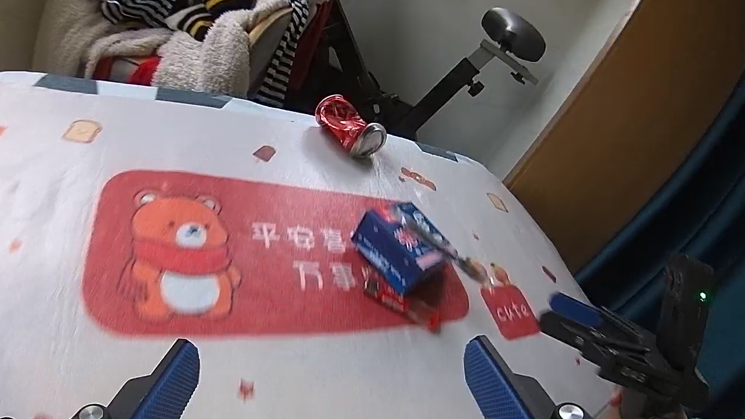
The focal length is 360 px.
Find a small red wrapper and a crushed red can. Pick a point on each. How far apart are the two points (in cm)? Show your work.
Small red wrapper: at (404, 305), depth ≈ 32.9 cm
Crushed red can: at (351, 127), depth ≈ 46.0 cm
Offset in the image plane ≈ 21.7 cm
Depth offset = 46.0 - 32.9 = 13.1 cm
Distance = √(offset in the image plane² + depth offset²) = √(21.7² + 13.1²) = 25.3 cm
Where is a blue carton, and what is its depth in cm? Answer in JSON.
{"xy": [402, 247], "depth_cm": 32.0}
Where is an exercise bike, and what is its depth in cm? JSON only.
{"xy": [451, 84], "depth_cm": 94.0}
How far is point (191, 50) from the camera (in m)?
0.56
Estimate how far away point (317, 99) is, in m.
1.03
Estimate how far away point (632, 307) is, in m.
0.57
